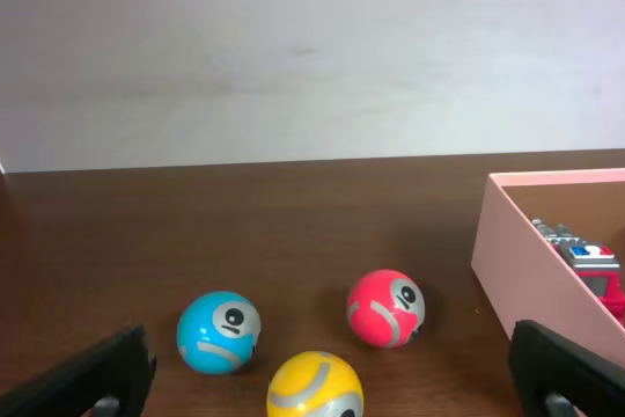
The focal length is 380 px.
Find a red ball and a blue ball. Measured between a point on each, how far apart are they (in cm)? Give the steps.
Red ball: at (388, 309), depth ~ 26.7 cm
Blue ball: at (219, 331), depth ~ 25.0 cm
Offset across the image ~ 11.6 cm
Depth offset = 26.7 - 25.0 = 1.7 cm
Total distance = sqrt(offset across the image**2 + depth offset**2) = sqrt(11.6**2 + 1.7**2) = 11.7 cm
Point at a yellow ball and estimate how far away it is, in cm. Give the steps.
Position in the image: (316, 388)
Edge pixels: (270, 383), (360, 383)
Size in the image = 360 - 270 = 90 px
Real size ~ 5.3 cm
Distance = focal length * real size / size in the image = 380 * 5.3 / 90 = 22.4 cm
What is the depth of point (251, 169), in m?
0.604
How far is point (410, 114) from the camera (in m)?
0.589
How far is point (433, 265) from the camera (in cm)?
38.5
